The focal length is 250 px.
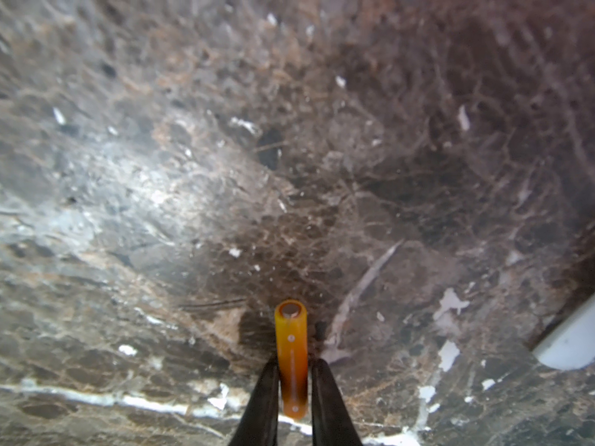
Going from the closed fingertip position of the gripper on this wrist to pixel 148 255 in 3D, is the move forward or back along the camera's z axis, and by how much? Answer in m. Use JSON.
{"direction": "back", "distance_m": 0.018}

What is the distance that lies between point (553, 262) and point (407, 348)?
58mm

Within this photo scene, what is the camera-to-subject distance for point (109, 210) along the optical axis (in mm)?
69

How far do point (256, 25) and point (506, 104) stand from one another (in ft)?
0.222

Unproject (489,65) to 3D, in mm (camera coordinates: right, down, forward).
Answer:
(49, -37, 65)

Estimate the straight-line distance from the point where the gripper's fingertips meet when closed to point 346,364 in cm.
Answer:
2.2

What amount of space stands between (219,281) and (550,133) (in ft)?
0.346

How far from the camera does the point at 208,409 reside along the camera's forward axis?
0.098 meters

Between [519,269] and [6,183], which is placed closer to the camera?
[6,183]

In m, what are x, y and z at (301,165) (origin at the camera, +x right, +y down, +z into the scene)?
(0.001, -0.015, 0.070)

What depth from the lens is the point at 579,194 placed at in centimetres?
8.0

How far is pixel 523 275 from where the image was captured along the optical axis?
0.089 m

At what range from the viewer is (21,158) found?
0.063 metres

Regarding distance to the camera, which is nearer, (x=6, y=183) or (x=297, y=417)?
(x=6, y=183)

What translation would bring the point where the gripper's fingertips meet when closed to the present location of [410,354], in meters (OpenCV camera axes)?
(0.047, -0.005, 0.005)

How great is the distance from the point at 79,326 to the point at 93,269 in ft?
0.073

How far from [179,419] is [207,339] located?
4.2 cm

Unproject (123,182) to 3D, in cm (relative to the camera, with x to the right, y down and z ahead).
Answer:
(-4.7, -1.0, 6.7)

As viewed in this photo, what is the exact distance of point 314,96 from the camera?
6.4 cm

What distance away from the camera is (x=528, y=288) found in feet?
0.299

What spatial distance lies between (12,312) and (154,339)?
0.141 ft

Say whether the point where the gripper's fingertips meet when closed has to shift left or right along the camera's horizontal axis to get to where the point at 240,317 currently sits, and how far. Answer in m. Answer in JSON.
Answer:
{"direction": "left", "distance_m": 0.017}

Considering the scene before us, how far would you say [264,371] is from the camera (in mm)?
80

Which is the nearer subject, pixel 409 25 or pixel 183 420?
pixel 409 25

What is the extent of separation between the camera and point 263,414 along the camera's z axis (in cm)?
6.3
